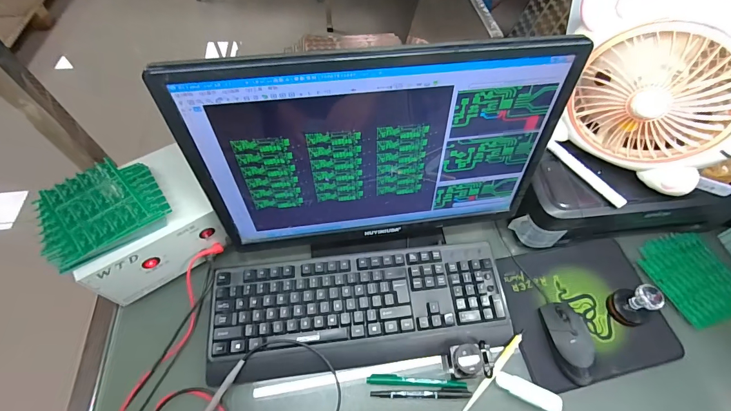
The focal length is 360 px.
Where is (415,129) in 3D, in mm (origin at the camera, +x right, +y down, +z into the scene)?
(60, -90, 416)

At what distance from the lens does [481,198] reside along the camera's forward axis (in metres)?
0.534

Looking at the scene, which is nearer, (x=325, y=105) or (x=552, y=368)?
(x=552, y=368)

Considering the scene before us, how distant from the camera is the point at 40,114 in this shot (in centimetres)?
47.8

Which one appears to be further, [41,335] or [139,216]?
[41,335]

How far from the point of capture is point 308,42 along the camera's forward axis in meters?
1.492

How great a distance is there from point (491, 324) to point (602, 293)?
8.60 inches

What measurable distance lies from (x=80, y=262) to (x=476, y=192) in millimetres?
521

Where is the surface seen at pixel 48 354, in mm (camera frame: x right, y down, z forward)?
(-805, 378, 963)

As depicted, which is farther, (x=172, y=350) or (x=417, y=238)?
(x=417, y=238)

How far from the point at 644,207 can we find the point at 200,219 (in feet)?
2.231

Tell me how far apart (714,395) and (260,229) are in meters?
0.726

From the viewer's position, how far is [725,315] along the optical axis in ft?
1.783

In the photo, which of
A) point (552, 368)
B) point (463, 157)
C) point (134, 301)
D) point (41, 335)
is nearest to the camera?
point (463, 157)

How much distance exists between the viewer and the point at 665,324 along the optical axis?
551mm

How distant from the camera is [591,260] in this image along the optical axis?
2.029ft

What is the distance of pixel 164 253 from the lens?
533mm

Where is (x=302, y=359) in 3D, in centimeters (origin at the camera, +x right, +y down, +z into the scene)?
(-8.7, 21.3, 50.7)

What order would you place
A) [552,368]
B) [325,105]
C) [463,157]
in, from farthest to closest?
1. [325,105]
2. [552,368]
3. [463,157]

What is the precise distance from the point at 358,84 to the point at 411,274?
312 millimetres

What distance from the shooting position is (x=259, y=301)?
1.763 ft

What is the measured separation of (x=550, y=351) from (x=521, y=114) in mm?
354

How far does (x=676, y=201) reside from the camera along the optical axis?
0.535 meters
